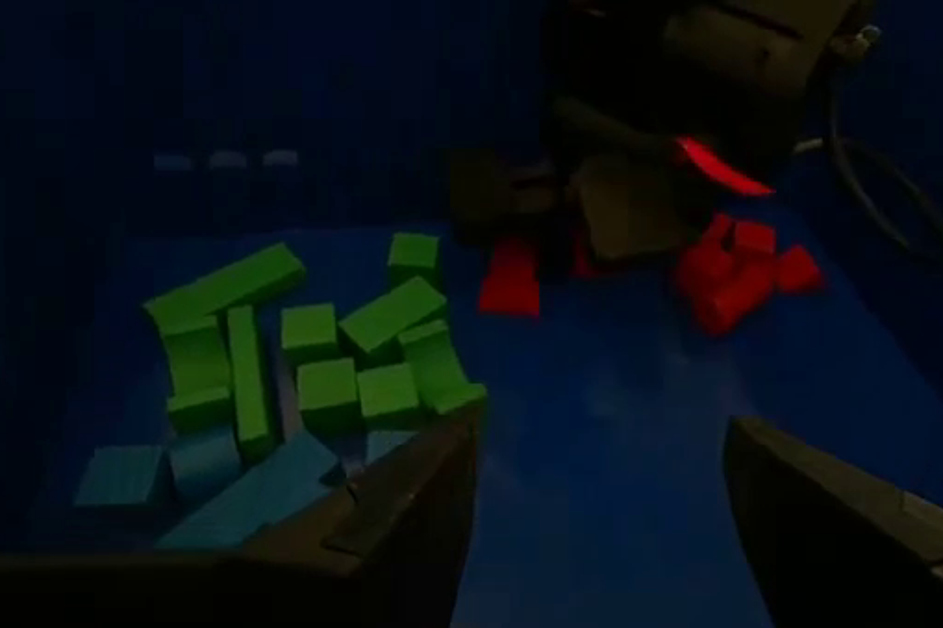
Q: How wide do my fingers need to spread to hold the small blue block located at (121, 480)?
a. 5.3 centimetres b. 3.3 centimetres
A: b. 3.3 centimetres
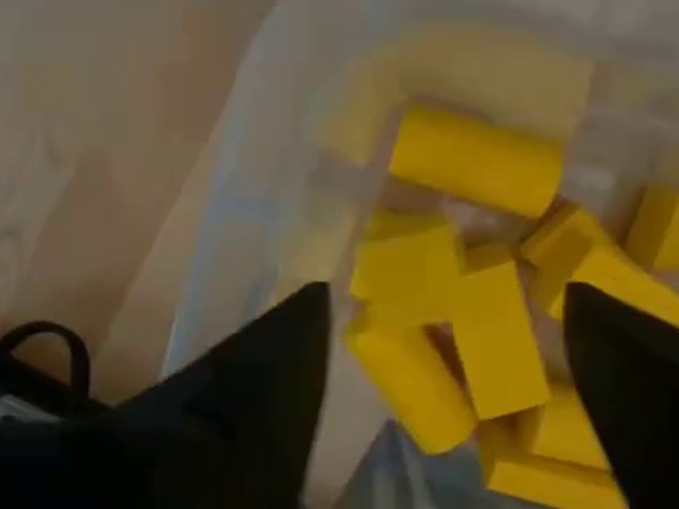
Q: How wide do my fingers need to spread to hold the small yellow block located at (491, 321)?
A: 2.8 centimetres
